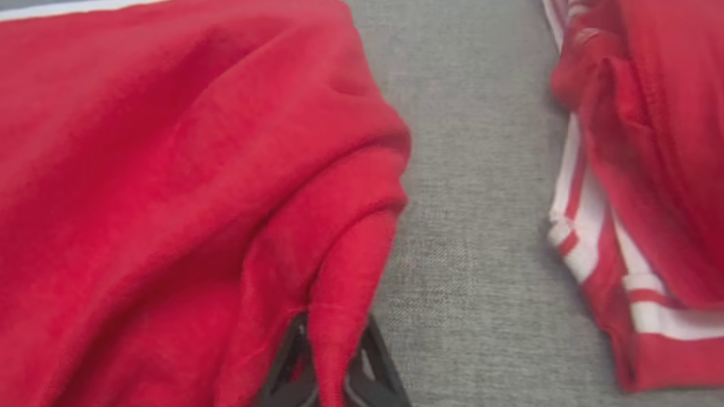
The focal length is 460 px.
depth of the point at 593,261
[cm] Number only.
13.2
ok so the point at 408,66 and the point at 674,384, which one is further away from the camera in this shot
point at 408,66
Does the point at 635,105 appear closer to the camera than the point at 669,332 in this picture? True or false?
False.
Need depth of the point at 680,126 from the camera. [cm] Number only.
13.0
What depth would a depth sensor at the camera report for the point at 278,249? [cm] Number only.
10.3
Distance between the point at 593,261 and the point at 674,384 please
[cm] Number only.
3.6
